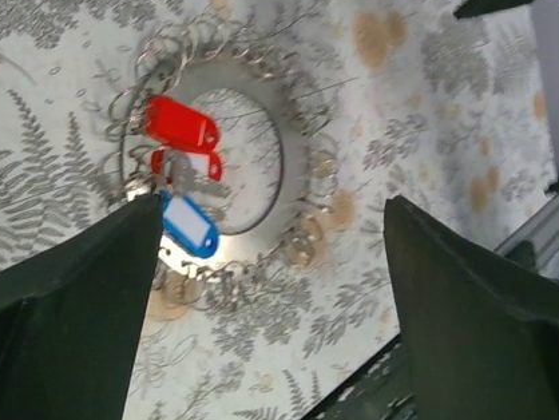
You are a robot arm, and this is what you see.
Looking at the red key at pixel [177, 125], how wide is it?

I'd put it at 0.9 inches.

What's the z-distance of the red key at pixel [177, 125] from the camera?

Its depth is about 10.8 inches.

